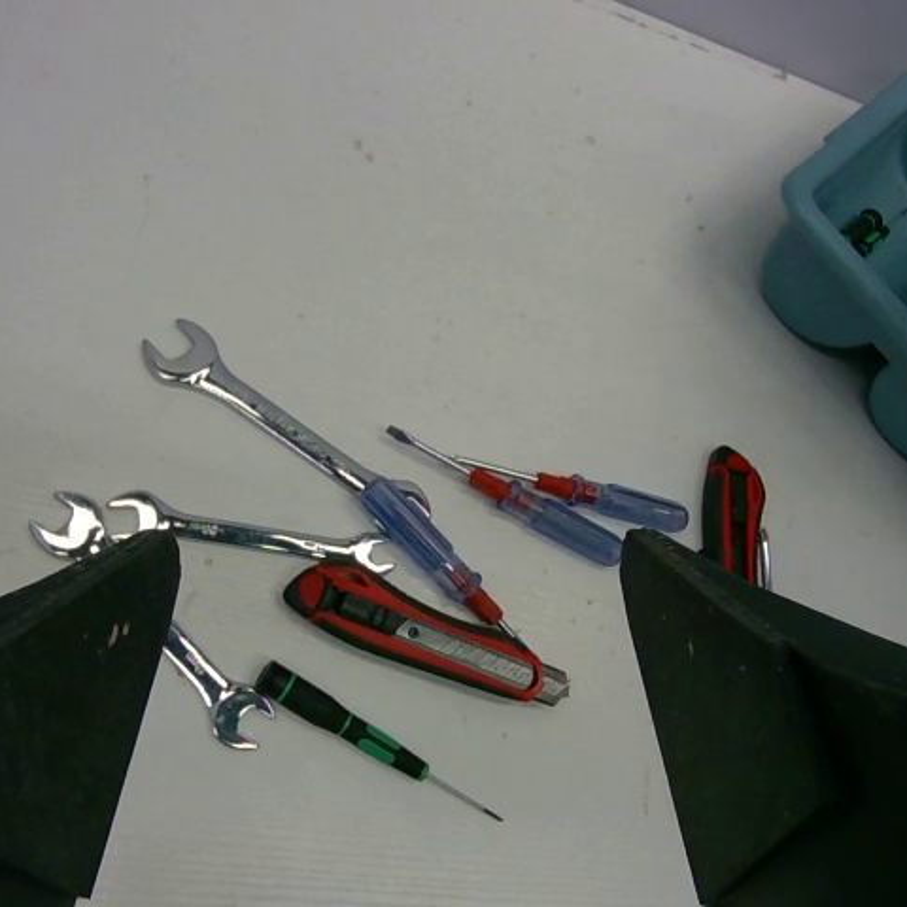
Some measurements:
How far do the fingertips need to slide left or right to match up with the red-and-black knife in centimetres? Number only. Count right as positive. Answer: 0.4
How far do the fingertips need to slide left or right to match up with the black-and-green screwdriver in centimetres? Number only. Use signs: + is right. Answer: -3.4
